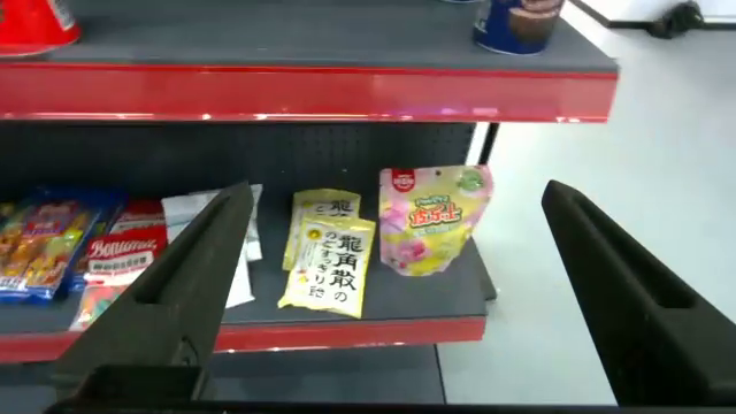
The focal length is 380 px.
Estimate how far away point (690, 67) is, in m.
2.371
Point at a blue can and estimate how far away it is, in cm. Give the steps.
Position in the image: (514, 22)
Edge pixels: (474, 27), (553, 27)
Size in the image = 553 - 474 = 79 px
Real size: about 6.2 cm
Depth = focal length * real size / size in the image = 380 * 6.2 / 79 = 29.8 cm
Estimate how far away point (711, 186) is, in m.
1.722
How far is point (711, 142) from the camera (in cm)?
192.2
